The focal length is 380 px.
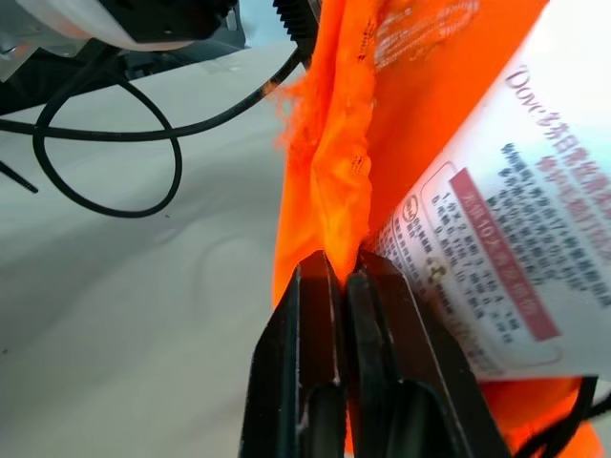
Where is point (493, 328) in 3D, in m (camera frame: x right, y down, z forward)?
(0.036, 0.019, 0.070)

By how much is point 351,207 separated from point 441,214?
19 millimetres

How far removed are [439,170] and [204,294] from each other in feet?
0.623

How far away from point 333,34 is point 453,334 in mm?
72

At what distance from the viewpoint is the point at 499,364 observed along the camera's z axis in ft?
0.236

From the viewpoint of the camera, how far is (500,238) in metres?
0.066

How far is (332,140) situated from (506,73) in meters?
0.036

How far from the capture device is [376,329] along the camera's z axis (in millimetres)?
63

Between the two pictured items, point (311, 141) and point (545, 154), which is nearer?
point (545, 154)

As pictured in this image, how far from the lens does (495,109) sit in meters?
0.068

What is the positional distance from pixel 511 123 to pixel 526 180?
11 millimetres

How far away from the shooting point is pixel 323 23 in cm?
8.9

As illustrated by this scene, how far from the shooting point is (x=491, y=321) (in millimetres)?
70

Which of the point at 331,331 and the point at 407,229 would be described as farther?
the point at 407,229

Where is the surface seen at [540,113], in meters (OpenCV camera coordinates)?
(0.039, -0.019, 0.061)

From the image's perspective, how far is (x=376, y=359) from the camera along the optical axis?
0.060 metres

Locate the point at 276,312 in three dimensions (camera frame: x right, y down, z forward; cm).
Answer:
(-0.4, 1.6, 6.9)

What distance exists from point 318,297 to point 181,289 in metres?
0.194

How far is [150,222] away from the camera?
287 millimetres

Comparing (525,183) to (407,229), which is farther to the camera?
(407,229)

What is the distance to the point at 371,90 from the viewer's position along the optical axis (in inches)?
3.30
